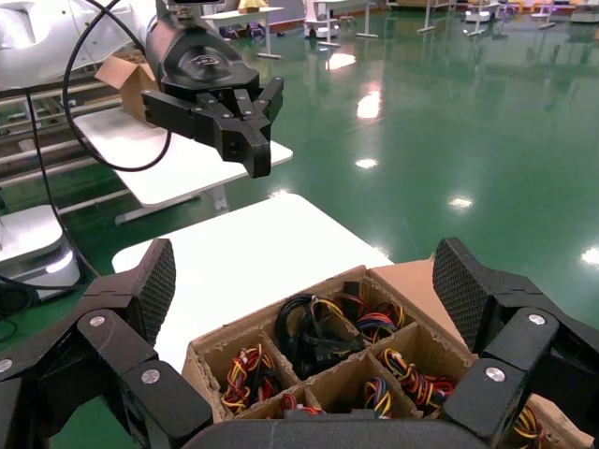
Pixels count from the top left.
Input: Tell me the distance from the viewpoint to the spot at (x=190, y=360).
Options: 0.438 metres | 0.267 metres
Output: 0.438 metres
Input: Tell me the distance from the viewpoint to the spot at (x=163, y=184).
Options: 1.296 metres | 0.723 metres
Output: 1.296 metres
Input: Tell me the distance from the viewpoint to the spot at (x=397, y=383).
Options: 0.118 metres | 0.413 metres | 0.221 metres
Output: 0.413 metres
Input: Tell me the distance from the viewpoint to the spot at (x=372, y=383).
Options: 0.275 metres | 0.177 metres | 0.428 metres
Output: 0.428 metres
Input: Tell me the distance from the viewpoint to the spot at (x=342, y=406).
Options: 0.460 metres | 0.860 metres | 0.246 metres | 0.132 metres
Output: 0.460 metres
Input: Tell me the distance from the viewpoint to the spot at (x=350, y=283).
Options: 0.520 metres | 0.746 metres
Output: 0.520 metres
